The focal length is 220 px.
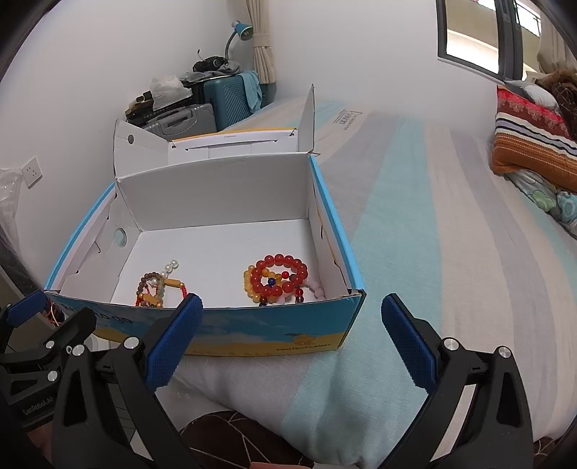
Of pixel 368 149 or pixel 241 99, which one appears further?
pixel 241 99

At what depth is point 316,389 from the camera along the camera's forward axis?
184 mm

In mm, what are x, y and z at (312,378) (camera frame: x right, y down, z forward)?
(18, 147, 192)

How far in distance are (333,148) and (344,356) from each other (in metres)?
0.617

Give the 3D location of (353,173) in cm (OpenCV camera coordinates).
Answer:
(14.7, -15.3, 52.3)

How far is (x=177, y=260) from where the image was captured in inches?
12.25

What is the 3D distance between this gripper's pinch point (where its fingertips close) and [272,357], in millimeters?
127

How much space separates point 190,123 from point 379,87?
3.246 ft

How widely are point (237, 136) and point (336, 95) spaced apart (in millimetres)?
907

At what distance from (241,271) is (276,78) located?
1.351 meters

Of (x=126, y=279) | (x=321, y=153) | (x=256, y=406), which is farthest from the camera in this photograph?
(x=321, y=153)

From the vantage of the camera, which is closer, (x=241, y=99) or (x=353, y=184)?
(x=353, y=184)

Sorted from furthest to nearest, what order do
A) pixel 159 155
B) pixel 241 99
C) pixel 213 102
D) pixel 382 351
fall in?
pixel 241 99
pixel 213 102
pixel 159 155
pixel 382 351

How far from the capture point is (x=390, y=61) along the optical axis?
0.835 meters

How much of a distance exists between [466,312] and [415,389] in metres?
0.135

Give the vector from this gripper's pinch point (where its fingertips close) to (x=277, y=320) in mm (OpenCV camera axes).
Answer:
(-14, 24, 21)

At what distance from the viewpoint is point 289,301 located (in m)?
0.261

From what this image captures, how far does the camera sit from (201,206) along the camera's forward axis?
341 mm

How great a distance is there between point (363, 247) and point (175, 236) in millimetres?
315

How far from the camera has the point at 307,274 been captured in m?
0.267

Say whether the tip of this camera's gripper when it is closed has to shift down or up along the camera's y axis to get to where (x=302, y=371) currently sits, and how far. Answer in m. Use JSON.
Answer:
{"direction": "down", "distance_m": 0.104}

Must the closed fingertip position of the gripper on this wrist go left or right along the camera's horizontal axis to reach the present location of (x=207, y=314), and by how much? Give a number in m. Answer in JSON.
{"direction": "left", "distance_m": 0.062}

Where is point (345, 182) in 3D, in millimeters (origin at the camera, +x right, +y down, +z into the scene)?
(115, -121, 487)

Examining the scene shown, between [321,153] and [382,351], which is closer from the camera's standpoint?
[382,351]

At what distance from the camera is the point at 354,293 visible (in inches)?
5.54

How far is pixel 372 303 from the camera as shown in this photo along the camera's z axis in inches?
9.97

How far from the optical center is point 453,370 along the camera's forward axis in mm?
48
